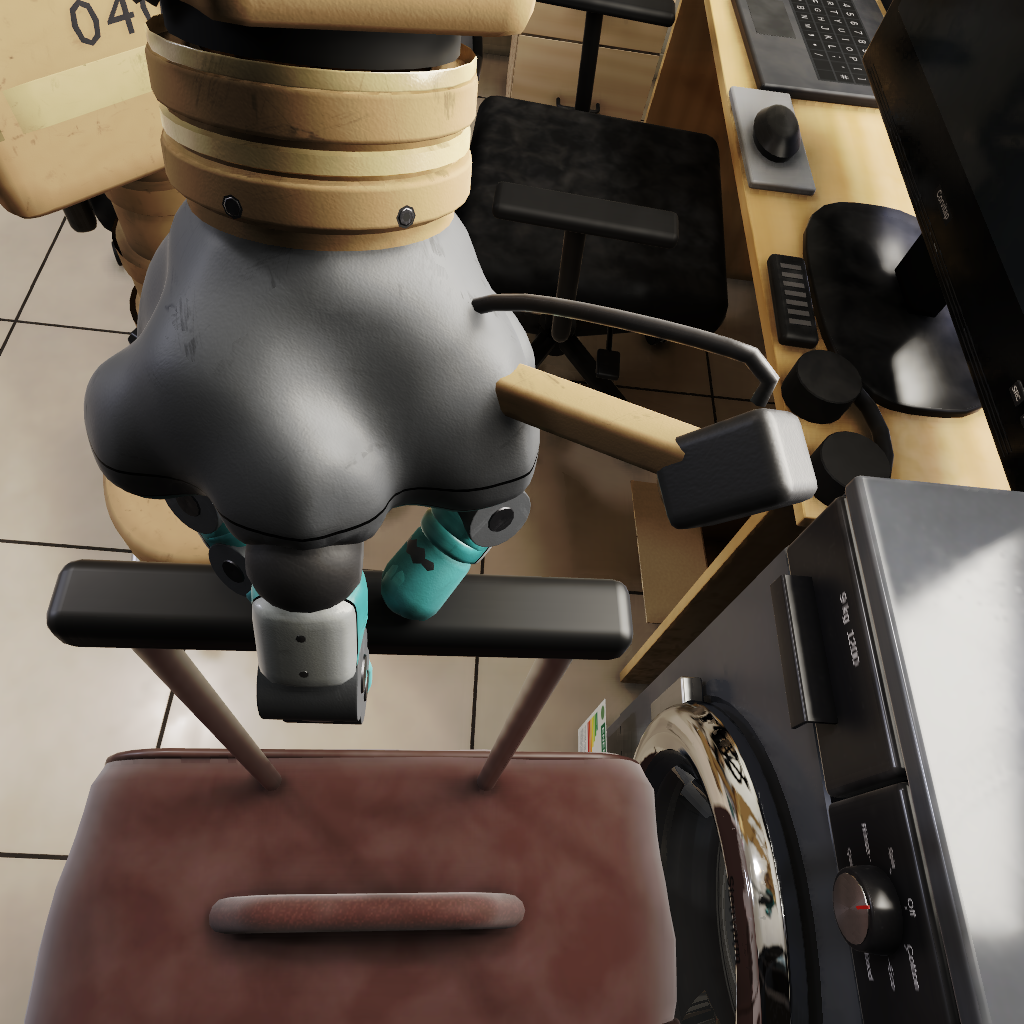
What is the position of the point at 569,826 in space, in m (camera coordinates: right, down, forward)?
(0.043, 0.236, 0.562)

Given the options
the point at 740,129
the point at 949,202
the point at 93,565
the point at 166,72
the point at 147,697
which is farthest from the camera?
the point at 147,697

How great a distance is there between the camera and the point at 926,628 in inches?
20.12

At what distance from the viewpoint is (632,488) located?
1.285m

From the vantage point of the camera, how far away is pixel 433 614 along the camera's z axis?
250mm

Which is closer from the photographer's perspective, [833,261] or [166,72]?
[166,72]

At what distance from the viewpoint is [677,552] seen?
49.03 inches

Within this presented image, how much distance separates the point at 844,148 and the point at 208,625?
41.67 inches

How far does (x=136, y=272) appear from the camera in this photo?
0.856 metres

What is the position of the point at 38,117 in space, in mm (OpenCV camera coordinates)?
(-338, -282, 535)

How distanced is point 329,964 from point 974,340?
0.731 metres

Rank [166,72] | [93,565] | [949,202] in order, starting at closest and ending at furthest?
[166,72], [93,565], [949,202]

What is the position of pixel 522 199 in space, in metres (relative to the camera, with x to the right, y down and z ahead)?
(0.014, -0.408, 0.978)

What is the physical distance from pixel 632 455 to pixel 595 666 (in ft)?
4.079

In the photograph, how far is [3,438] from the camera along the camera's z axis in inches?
56.02

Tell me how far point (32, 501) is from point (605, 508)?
42.34 inches

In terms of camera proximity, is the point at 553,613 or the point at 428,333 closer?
the point at 428,333

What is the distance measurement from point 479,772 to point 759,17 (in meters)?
1.132

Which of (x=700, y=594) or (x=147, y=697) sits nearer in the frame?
(x=700, y=594)

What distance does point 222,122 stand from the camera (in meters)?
0.122

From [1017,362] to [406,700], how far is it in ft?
3.262

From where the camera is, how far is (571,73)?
1801 millimetres

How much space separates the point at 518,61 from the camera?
178.1 cm
